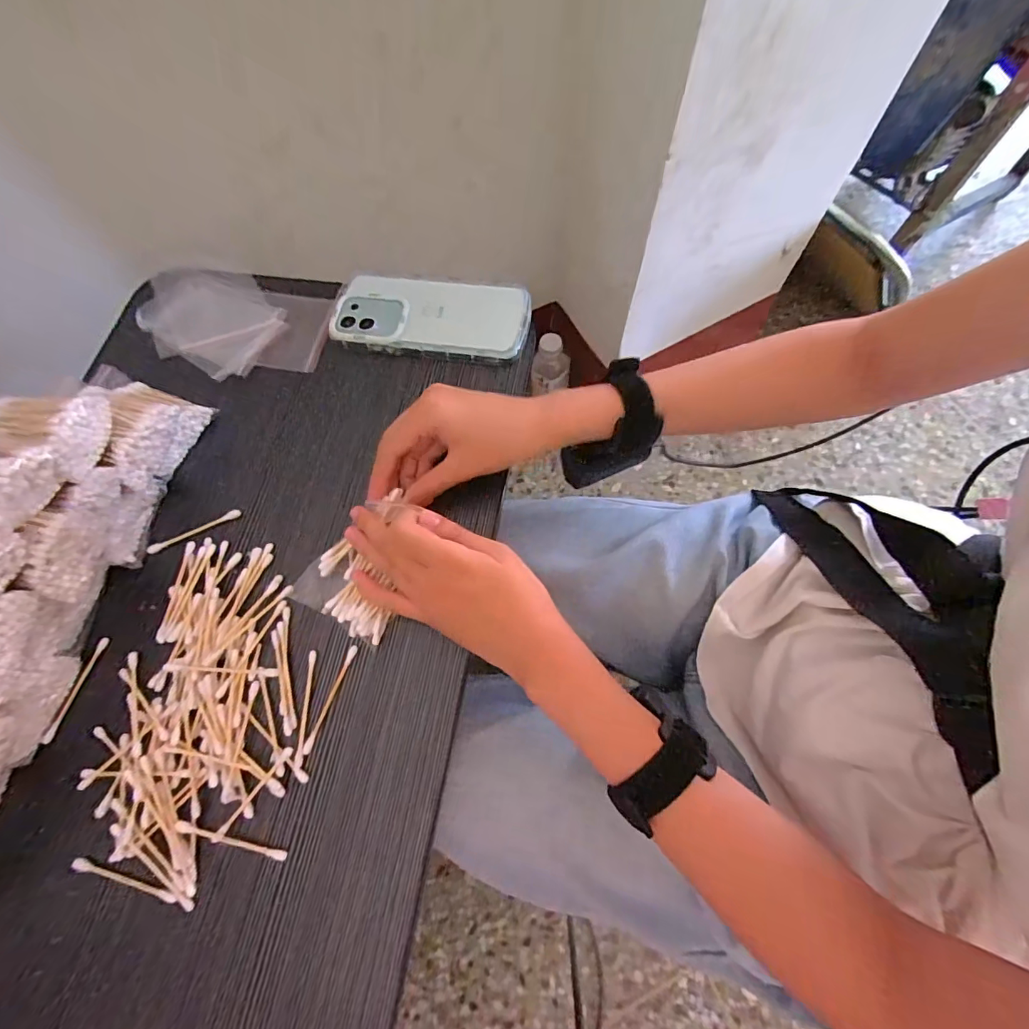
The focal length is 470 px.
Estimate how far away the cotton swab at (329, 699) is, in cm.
30.8
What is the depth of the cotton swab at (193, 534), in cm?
35.1
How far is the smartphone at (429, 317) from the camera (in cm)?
40.4
